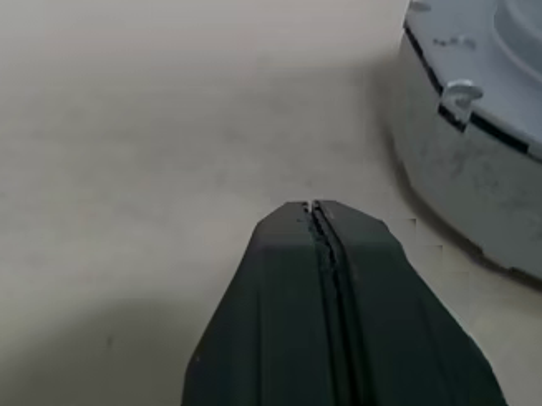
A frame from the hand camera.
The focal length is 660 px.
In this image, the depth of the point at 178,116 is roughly 162 millimetres.
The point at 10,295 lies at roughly 118 millimetres from the camera.
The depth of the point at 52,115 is 159 millimetres.
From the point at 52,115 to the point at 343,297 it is 113 millimetres.
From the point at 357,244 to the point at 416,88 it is 64 millimetres.
